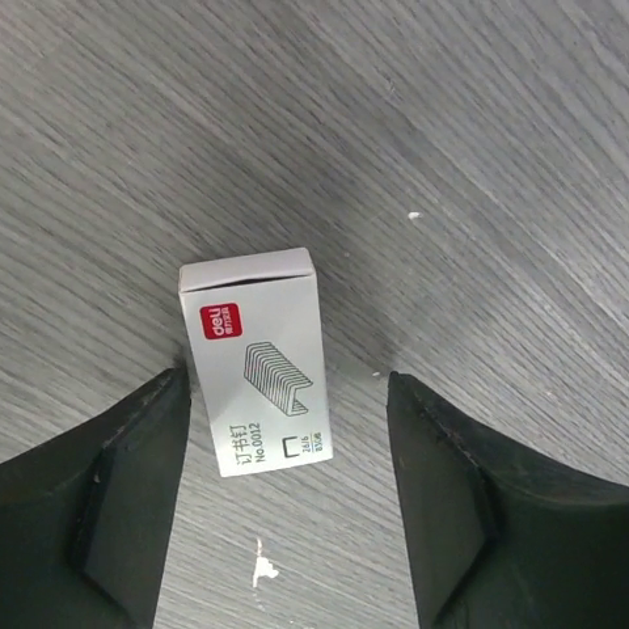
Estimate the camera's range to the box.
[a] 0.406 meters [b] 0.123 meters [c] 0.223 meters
b

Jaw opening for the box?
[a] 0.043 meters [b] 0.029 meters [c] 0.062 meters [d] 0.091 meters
b

